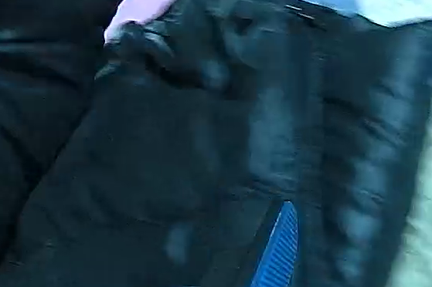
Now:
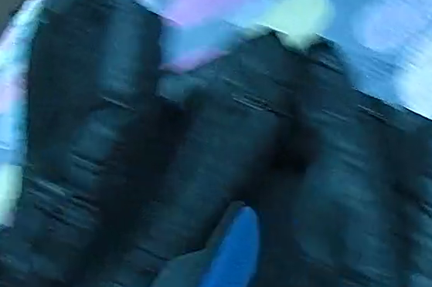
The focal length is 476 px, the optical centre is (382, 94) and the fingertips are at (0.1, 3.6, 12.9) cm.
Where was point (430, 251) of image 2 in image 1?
[370, 178]
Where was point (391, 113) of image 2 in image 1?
[338, 20]
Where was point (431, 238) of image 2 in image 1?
[374, 162]
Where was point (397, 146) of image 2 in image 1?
[334, 52]
